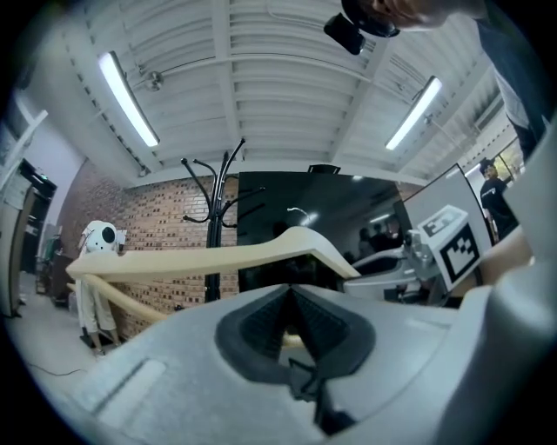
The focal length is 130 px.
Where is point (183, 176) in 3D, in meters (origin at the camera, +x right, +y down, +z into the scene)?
(-1.377, -0.636, 1.513)

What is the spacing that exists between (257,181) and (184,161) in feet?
1.18

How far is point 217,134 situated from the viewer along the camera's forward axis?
55.01 inches

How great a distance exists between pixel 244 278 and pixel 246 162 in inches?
64.93

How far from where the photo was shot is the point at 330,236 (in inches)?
23.31

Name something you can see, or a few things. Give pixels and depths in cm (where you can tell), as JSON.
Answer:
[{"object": "brick wall", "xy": [166, 227], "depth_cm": 123.6}, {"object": "rack", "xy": [214, 229], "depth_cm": 43.4}, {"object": "hanger", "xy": [218, 258]}]

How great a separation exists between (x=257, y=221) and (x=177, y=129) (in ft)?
5.86

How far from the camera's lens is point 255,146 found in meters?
1.68

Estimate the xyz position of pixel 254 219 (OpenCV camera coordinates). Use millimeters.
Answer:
(-124, -10, 577)

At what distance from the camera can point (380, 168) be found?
7.081ft

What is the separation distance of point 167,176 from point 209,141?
2.642ft

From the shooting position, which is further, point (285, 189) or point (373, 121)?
point (373, 121)

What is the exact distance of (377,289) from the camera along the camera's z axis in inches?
4.96

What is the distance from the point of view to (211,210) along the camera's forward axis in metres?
0.45

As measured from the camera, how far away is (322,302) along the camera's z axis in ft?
0.25

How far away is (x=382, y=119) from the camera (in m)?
1.27

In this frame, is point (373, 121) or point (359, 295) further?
point (373, 121)

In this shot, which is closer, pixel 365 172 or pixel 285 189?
pixel 285 189
